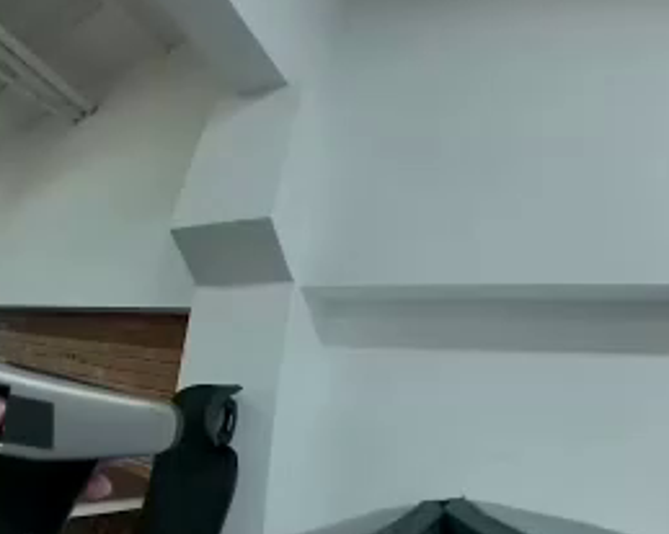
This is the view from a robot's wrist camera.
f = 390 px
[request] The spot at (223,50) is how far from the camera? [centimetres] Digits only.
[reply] 129.0
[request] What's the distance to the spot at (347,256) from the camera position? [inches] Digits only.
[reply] 46.5
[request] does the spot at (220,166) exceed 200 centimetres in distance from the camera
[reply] no
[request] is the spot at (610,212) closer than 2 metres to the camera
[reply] yes
